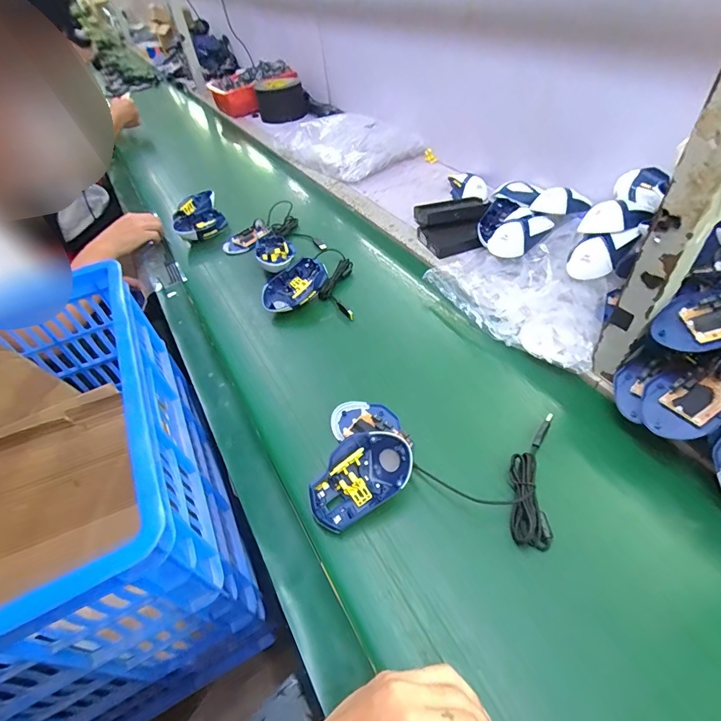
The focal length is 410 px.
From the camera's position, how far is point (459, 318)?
0.645 metres

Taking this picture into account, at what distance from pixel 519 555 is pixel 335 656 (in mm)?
261

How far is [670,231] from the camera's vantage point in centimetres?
38.1

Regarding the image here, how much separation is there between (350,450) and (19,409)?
1.728ft

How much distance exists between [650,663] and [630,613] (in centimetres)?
4.3

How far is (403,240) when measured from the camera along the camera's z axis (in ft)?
2.678

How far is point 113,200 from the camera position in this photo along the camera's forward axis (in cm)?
140.1

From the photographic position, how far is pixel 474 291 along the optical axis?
0.614 metres

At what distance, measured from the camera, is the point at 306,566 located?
1.356ft

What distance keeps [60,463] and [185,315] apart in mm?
298

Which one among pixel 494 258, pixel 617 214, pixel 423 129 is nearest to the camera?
pixel 617 214

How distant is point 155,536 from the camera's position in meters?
0.305

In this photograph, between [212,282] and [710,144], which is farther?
[212,282]

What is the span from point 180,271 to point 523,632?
812 mm

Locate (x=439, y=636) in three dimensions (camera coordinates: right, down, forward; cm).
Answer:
(7.1, 24.8, 36.6)

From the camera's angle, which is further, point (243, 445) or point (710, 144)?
point (243, 445)

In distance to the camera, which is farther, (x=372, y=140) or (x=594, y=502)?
(x=372, y=140)

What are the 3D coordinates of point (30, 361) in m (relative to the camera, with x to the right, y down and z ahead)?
(-0.493, 0.001, 0.608)

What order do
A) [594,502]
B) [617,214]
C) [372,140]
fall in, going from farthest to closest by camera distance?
[372,140]
[617,214]
[594,502]

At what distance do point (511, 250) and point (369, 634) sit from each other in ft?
1.879

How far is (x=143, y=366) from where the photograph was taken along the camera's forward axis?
50.3cm

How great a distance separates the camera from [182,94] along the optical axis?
6.184 feet

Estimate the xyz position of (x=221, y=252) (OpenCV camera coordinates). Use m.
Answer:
(-0.284, -0.221, 0.832)
